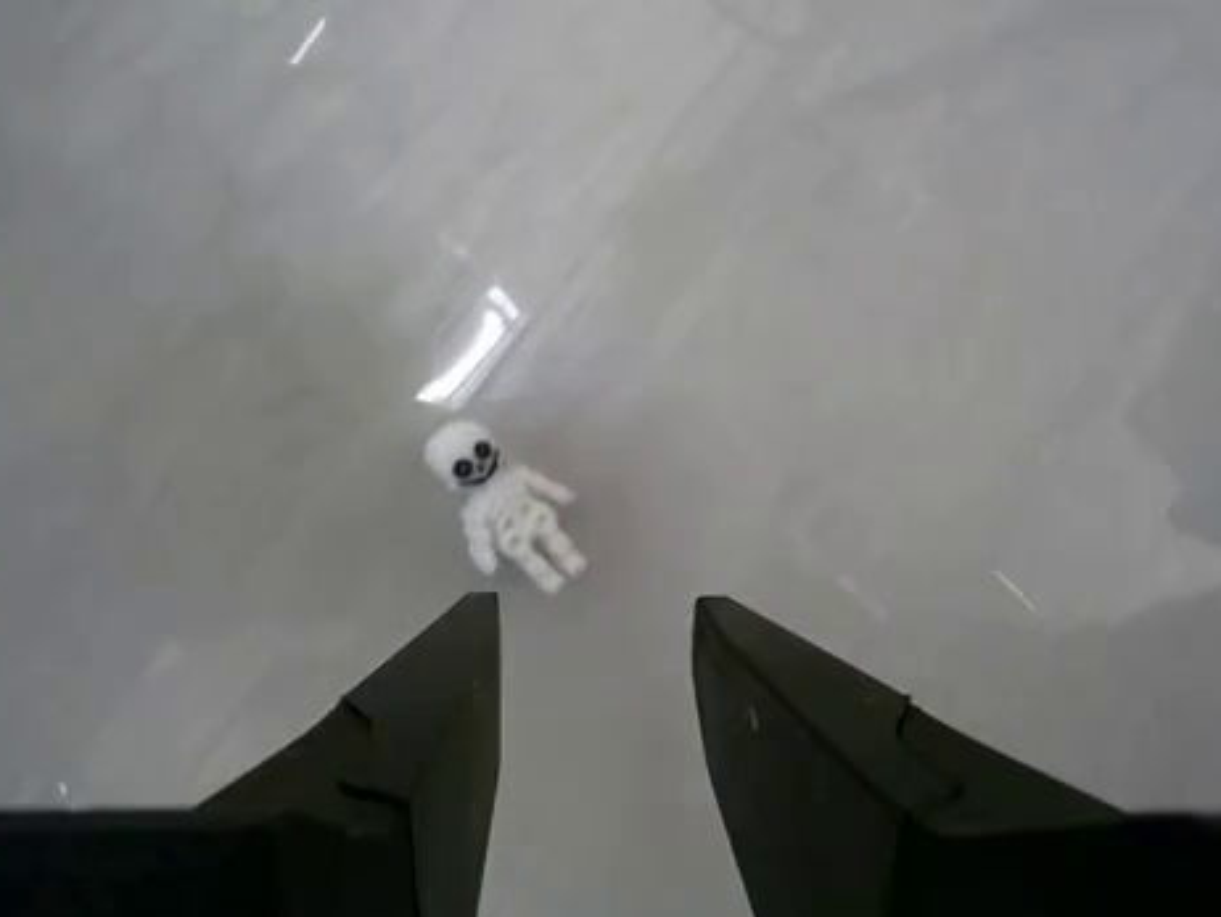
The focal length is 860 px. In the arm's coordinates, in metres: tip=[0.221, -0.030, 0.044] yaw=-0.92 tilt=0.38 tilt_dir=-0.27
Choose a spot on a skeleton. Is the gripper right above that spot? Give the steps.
Skeleton: pixel (503, 498)
Going straight down, the gripper lands at: (499, 559)
Error right in the picture ≈ 0.000 m
Error up in the picture ≈ 0.011 m
Picture right, in the arm's axes = (cos(yaw), sin(yaw)) = (cos(-0.92), sin(-0.92)) = (0.606, -0.796)
Picture up, in the arm's axes = (-sin(yaw), cos(yaw)) = (0.796, 0.606)
Move = error right × picture right + error up × picture up = 0.000 × (0.606, -0.796) + 0.011 × (0.796, 0.606) = (0.009, 0.007) m
Goal = tip + move = (0.221, -0.030) + (0.009, 0.007) = (0.230, -0.023) m
Length of the move = √(0.009² + 0.007²) = 0.011 m
Lined up (within 0.02 m)? 0.011 < 0.02, so yes
